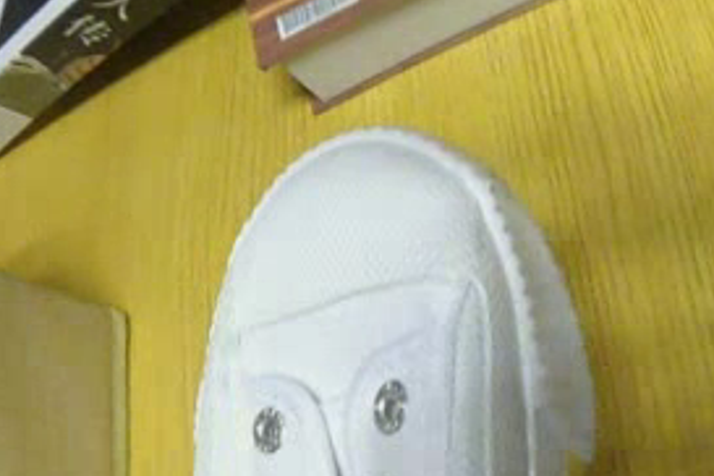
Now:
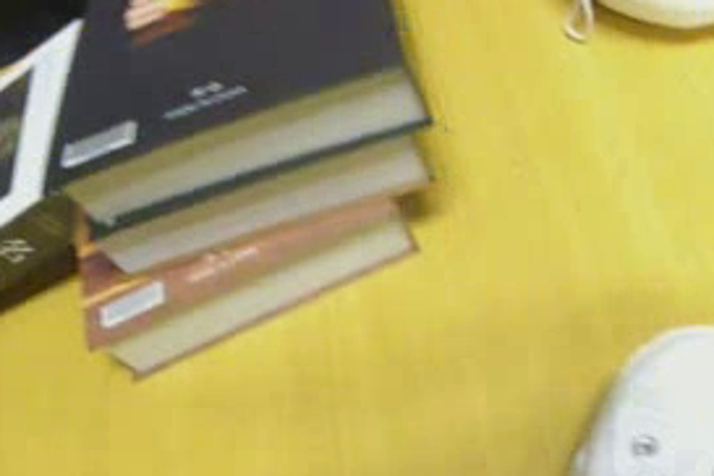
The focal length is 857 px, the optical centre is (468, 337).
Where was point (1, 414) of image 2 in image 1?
[144, 166]
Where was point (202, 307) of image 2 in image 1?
[409, 8]
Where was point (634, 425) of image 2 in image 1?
out of view
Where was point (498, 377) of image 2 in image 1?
out of view
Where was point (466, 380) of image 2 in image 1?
out of view
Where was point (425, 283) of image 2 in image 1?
out of view
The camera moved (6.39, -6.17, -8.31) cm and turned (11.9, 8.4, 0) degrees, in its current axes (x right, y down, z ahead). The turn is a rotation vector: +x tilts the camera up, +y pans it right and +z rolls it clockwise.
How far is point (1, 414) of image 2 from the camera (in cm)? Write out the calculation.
Same point in image 1: (144, 166)
Lens distortion: too large to triangulate
Estimated depth ~ 45.4 cm
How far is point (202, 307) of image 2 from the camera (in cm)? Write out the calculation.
Same point in image 1: (409, 8)
Lens distortion: too large to triangulate
Estimated depth ~ 41.2 cm
